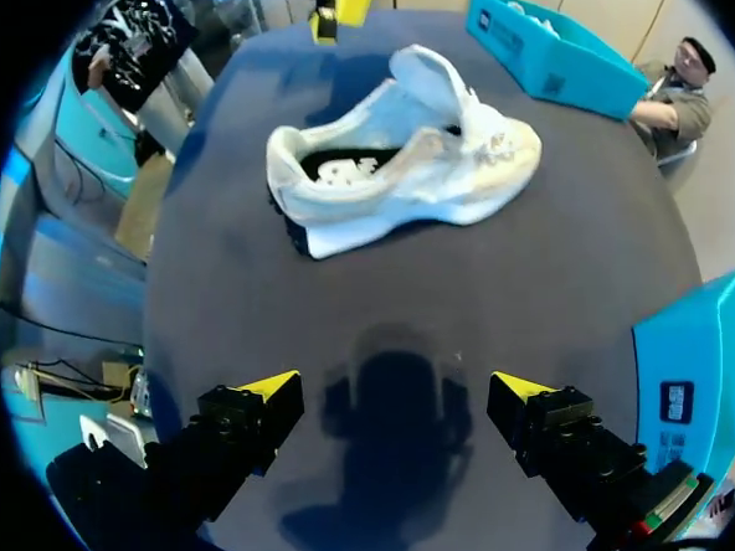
[INFO] excess range of the spot at (417, 492) relative to the spot at (440, 68): 5.7 cm
[INFO] the spot at (185, 238) distance to camera: 29.1 cm
[INFO] depth difference (the spot at (459, 300) farther than the spot at (571, 395)): 17.3 cm
[INFO] the spot at (417, 492) / the spot at (185, 238) distance: 40.4 cm
[INFO] depth to the spot at (303, 379): 22.8 cm
[INFO] the spot at (459, 403) camera range: 20.6 cm
